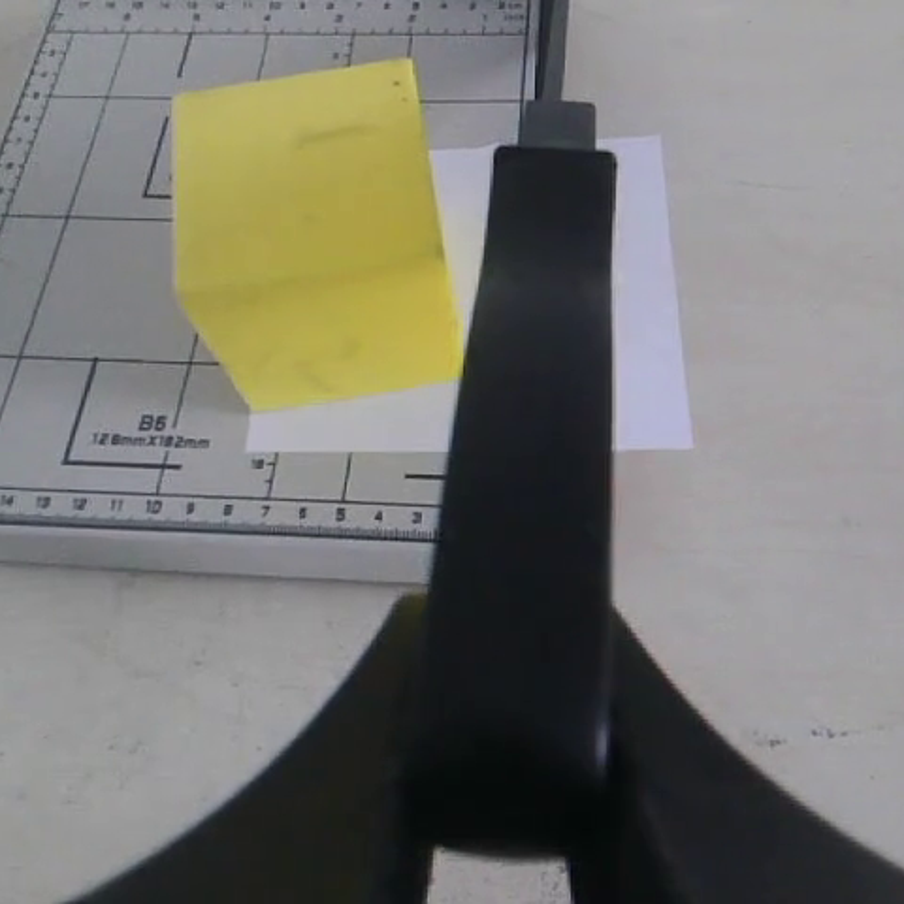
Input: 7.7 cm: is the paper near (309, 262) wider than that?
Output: no
